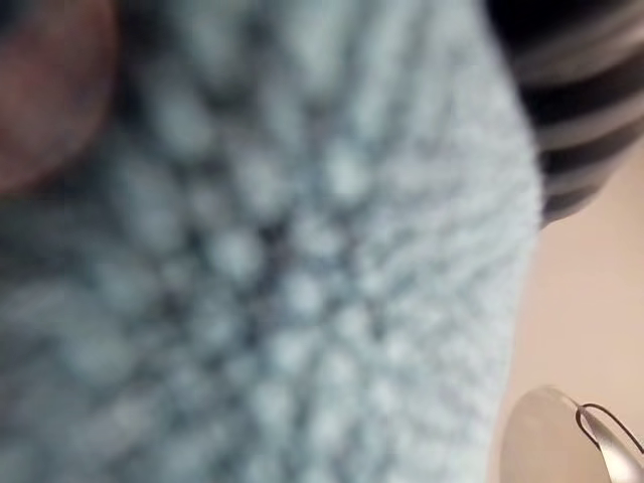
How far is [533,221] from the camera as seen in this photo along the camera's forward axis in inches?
2.55

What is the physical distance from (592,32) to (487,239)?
1.30 inches

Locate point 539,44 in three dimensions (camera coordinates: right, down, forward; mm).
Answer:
(30, -29, 43)

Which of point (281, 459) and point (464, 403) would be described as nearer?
point (281, 459)

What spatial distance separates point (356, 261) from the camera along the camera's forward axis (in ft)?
0.15

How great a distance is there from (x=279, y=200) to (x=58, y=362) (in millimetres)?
30

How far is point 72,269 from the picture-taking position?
34mm

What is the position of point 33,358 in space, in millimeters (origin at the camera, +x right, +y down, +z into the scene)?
(-30, 11, 31)

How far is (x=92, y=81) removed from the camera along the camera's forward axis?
34mm

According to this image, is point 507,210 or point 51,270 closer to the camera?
point 51,270

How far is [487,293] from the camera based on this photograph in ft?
0.21

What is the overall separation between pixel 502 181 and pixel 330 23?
1.54 inches

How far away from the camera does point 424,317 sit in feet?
0.18

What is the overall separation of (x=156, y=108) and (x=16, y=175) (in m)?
0.02

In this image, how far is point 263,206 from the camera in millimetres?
41

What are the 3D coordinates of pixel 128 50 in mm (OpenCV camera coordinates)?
(-23, -23, 35)

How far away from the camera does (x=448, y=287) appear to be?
5.8cm

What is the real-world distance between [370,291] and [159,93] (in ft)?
0.13

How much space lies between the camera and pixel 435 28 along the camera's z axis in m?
0.04

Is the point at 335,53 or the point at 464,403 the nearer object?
the point at 335,53
